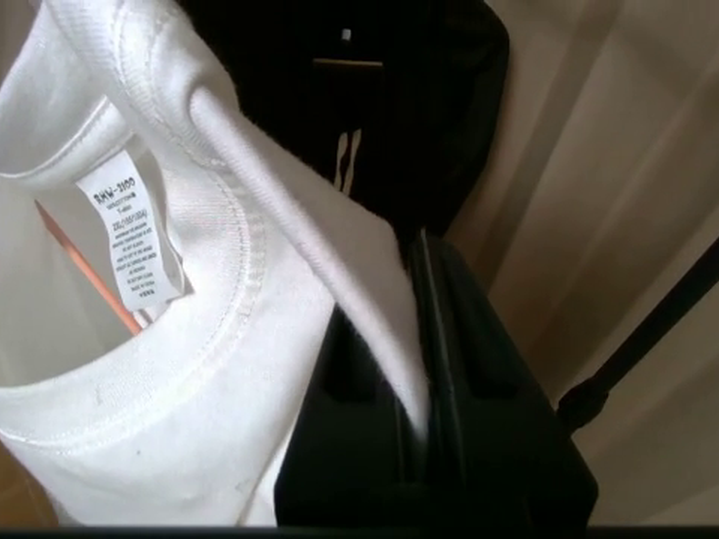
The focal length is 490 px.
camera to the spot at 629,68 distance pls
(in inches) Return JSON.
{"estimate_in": 21.6}
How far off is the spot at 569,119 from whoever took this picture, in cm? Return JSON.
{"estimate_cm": 62.2}
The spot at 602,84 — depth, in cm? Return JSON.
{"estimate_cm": 57.6}
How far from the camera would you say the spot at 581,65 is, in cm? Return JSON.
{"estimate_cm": 58.2}
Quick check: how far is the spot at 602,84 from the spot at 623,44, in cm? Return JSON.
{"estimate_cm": 4.9}
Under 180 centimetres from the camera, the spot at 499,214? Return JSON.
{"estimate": true}
